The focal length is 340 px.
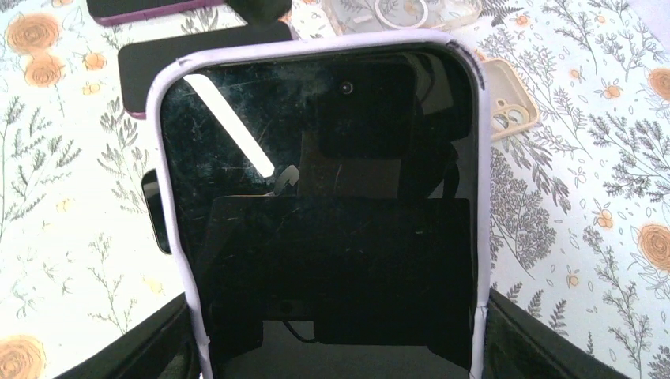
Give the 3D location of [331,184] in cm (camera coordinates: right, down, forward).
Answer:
(-0.1, -0.2, 7.5)

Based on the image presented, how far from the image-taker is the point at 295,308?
0.268 ft

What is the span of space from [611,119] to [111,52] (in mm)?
467

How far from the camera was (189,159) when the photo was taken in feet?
0.245

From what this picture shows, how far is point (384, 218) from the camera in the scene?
0.253ft

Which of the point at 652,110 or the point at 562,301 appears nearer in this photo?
the point at 562,301

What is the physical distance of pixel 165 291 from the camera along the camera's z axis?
23.7 centimetres

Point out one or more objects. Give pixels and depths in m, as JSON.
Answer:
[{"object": "cased phone", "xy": [325, 206], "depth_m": 0.076}, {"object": "table cover", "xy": [569, 197], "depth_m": 0.296}]

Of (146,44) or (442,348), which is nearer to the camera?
(442,348)

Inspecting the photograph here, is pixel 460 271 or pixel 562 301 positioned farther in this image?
pixel 562 301

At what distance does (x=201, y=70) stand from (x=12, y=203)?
271mm

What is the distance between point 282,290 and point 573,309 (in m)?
0.282

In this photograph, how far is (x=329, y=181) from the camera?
75 mm

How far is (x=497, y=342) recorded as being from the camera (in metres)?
0.080

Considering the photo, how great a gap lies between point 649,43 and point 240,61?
19.14 inches

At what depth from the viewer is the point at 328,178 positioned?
0.247ft

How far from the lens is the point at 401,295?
81 mm

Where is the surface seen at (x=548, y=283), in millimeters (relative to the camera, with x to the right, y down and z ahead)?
(170, 73, 270)
